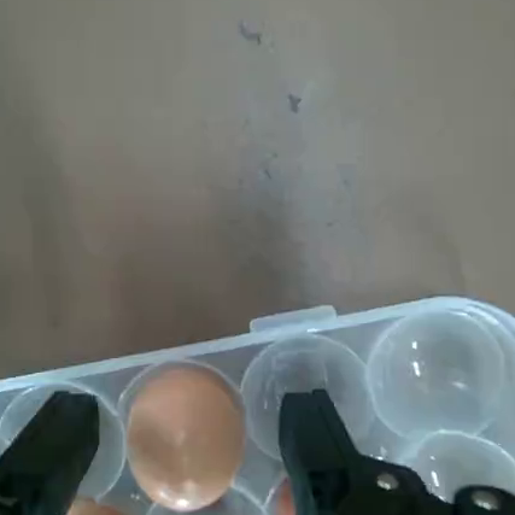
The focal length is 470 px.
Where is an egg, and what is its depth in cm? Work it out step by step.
Location: (187, 420)
Endpoints: (185, 366), (185, 510)
Size in pixels = 510 - 366 = 144 px
Physical size ≈ 4.7 cm
Depth = focal length × physical size / size in pixels = 470 × 4.7 / 144 = 15.3 cm
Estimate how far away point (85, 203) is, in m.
0.199
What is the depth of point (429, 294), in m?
0.194
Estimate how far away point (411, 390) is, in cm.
18.1
